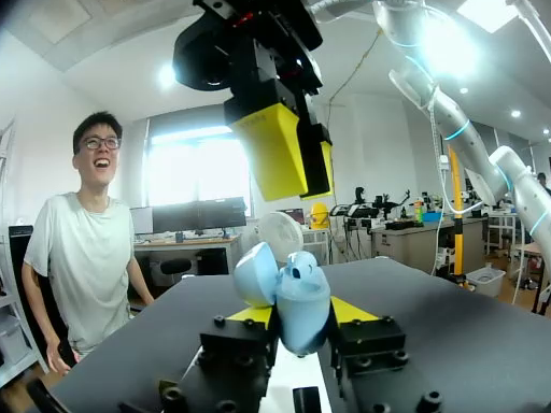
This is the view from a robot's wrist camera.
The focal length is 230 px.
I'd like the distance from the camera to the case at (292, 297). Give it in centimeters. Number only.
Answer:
9.4
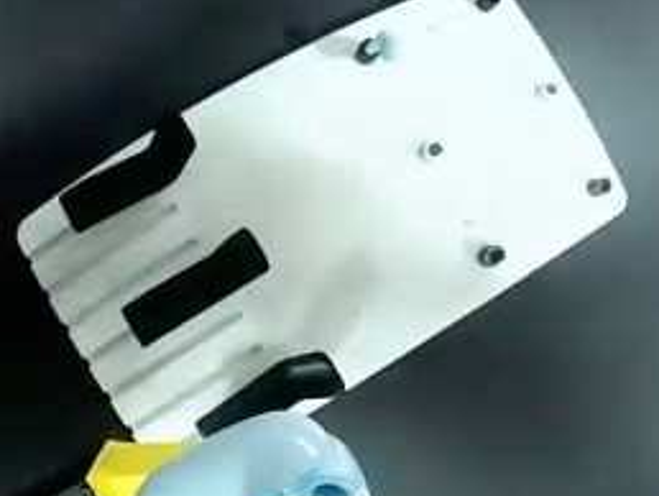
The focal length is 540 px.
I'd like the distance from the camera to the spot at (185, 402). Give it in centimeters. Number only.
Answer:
24.8
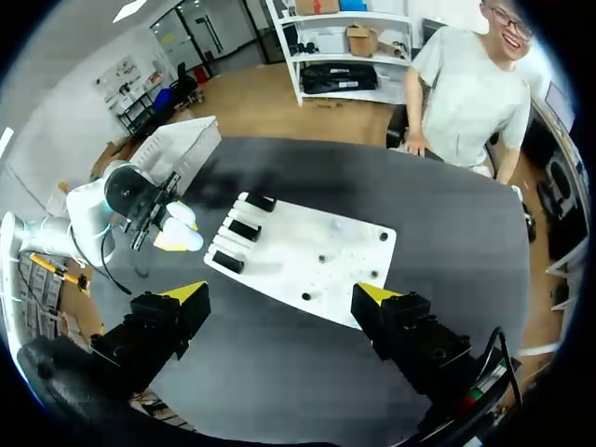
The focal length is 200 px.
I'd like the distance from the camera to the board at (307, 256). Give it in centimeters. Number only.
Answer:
29.6
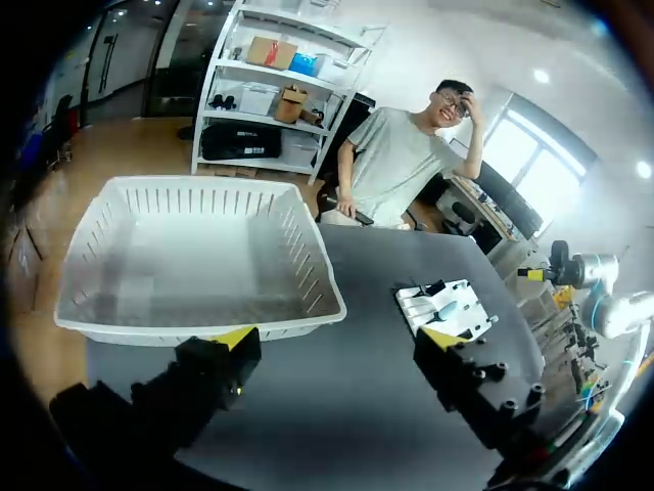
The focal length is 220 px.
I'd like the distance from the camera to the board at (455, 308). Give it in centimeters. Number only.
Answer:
33.8
